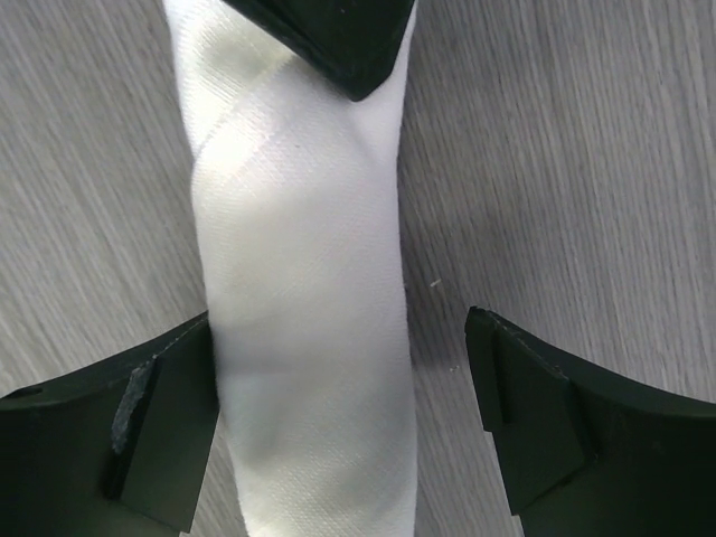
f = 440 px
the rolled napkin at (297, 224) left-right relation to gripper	Left
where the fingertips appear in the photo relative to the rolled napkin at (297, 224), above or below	Below
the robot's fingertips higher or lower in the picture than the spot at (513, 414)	Higher
